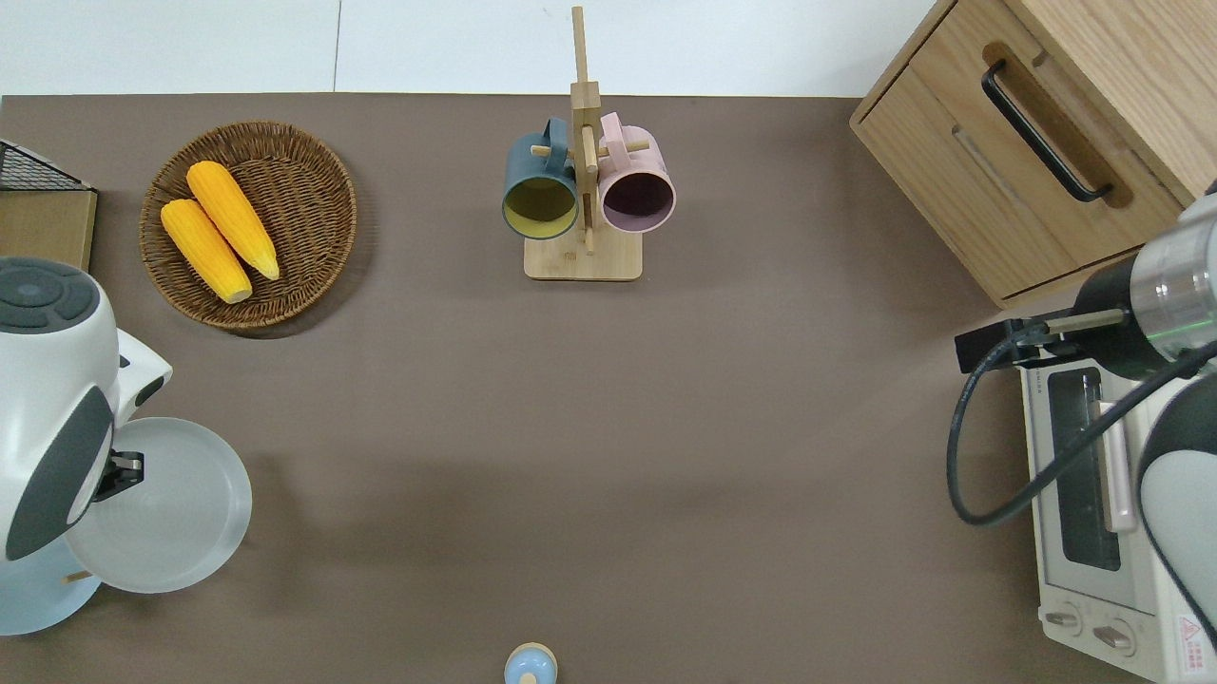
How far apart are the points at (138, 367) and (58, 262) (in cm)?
14.8
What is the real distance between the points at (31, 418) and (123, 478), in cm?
26.2
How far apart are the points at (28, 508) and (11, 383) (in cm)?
7.2
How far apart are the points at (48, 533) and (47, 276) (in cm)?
15.4
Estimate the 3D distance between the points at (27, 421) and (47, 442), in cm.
1.6
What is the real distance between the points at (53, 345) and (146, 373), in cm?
16.6
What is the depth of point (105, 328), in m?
0.421
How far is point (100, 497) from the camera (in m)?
0.610
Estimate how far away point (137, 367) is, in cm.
54.1
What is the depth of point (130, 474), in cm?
60.2
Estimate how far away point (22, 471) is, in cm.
37.0
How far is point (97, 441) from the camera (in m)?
0.412
